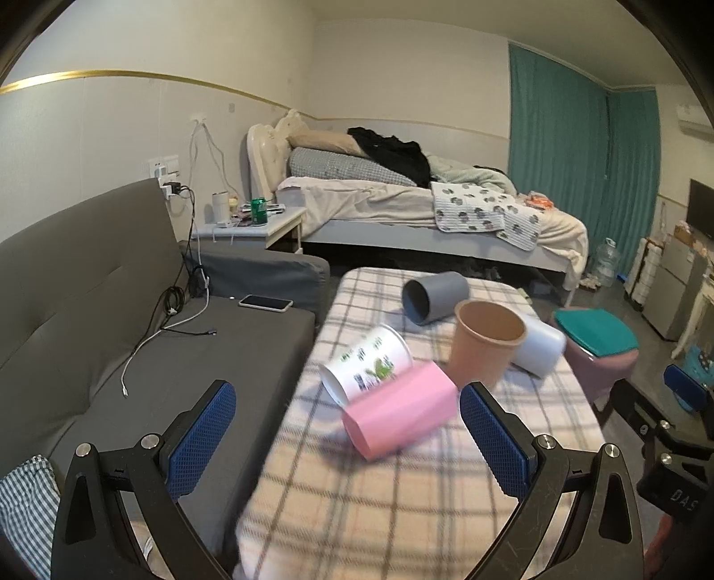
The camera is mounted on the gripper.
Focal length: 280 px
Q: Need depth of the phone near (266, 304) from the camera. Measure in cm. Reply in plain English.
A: Measured from the camera, the phone near (266, 304) is 84.0 centimeters away.
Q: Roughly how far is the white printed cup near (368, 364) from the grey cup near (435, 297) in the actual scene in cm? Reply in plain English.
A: The vector from the white printed cup near (368, 364) to the grey cup near (435, 297) has a length of 18.0 centimeters.
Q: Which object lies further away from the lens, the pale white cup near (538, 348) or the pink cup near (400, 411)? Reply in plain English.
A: Given the pale white cup near (538, 348) and the pink cup near (400, 411), the farther one from the lens is the pale white cup.
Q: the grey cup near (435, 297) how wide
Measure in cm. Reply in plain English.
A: The grey cup near (435, 297) is roughly 7.4 centimeters across.
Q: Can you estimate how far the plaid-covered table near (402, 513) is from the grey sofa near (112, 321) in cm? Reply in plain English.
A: The straight-line distance between the grey sofa near (112, 321) and the plaid-covered table near (402, 513) is 77.8 centimeters.
